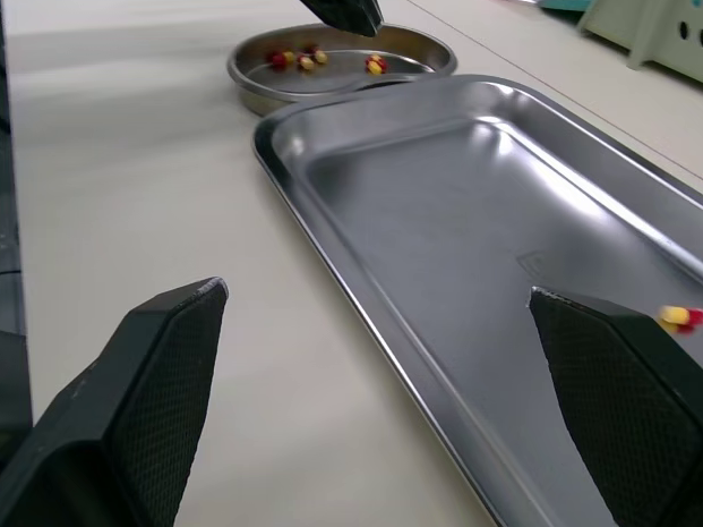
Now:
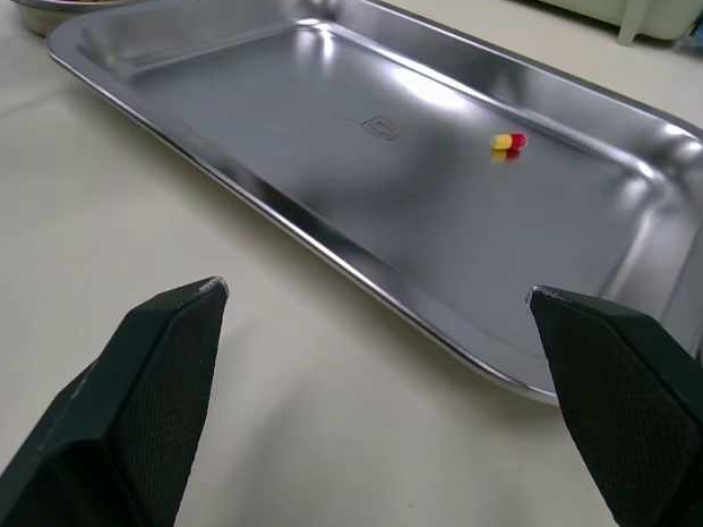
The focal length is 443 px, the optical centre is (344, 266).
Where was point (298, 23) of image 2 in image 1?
[478, 119]
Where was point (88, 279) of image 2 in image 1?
[239, 389]
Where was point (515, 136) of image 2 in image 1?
[693, 313]
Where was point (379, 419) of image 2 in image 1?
out of view
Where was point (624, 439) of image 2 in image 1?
on the gripper
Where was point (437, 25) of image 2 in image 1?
[629, 152]
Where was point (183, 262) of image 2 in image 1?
[318, 393]
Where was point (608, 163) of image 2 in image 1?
out of view
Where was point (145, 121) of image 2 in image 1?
[316, 242]
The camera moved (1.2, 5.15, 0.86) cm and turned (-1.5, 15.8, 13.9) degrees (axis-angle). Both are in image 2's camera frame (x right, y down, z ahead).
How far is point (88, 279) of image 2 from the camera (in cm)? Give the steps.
Same point in image 1: (239, 389)
Lens distortion: small
With the camera's turn undone = (239, 389) rotated by (1.5, -15.8, -13.9) degrees = (136, 428)
Parallax in y = 428 - 279 = 149 px
Pixels from centre = 428 - 266 = 162 px
Depth = (focal length * move down - pixels from centre * move ahead) / parallax = (443 * 5.15 - 162 * 0.86) / 149 = (2281.45 - 139.32) / 149 = 2142.13 / 149 = 14.4 cm
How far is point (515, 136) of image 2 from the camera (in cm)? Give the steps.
Same point in image 1: (693, 313)
Lens distortion: small
With the camera's turn undone = (693, 313) rotated by (1.5, -15.8, -13.9) degrees = (527, 236)
Parallax in y = 236 - 136 = 100 px
Pixels from centre = 236 - 266 = -30 px
Depth = (focal length * move down - pixels from centre * move ahead) / parallax = (443 * 5.15 - (-30) * 0.86) / 100 = (2281.45 - (-25.8)) / 100 = 2307.25 / 100 = 23.1 cm
